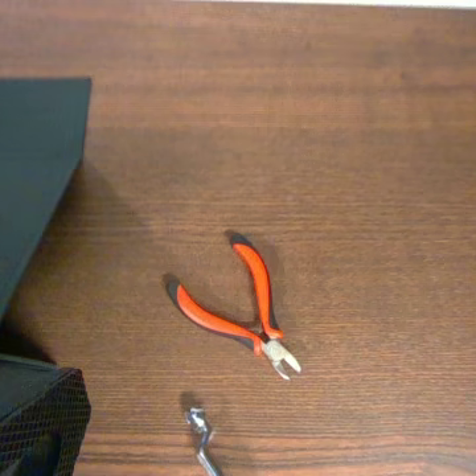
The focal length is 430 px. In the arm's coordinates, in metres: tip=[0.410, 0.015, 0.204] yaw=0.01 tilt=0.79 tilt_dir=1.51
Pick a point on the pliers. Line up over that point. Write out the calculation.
Pliers: pixel (262, 343)
Spot straight below the gripper: (270, 397)
Offset right in the picture ~ -0.007 m
Offset up in the picture ~ 0.036 m
Picture right, in the arm's axes = (cos(yaw), sin(yaw)) = (cos(0.01), sin(0.01)) = (1.000, 0.010)
Picture up, in the arm's axes = (-sin(yaw), cos(yaw)) = (-0.010, 1.000)
Move = offset right * picture right + offset up * picture up = -0.007 * (1.000, 0.010) + 0.036 * (-0.010, 1.000) = (-0.007, 0.036) m
Goal = tip + move = (0.410, 0.015) + (-0.007, 0.036) = (0.403, 0.051) m
Distance to move = sqrt((-0.007)**2 + 0.036**2) = 0.037 m
Lined up before the move (within 0.02 m)? 0.037 >= 0.02, so no
